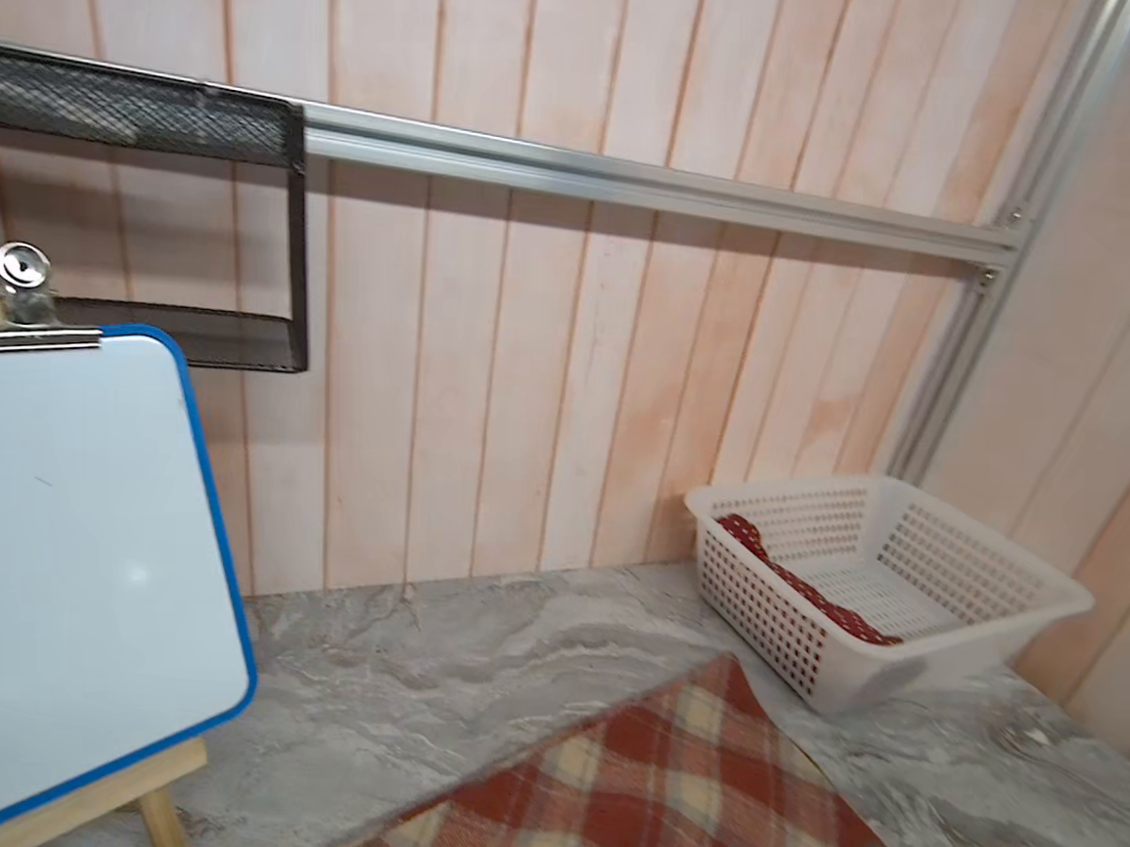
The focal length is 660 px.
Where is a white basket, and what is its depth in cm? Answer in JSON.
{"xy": [875, 542], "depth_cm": 81.7}
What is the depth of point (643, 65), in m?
0.53
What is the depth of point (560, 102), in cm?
51.9
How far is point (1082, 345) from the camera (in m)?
0.67
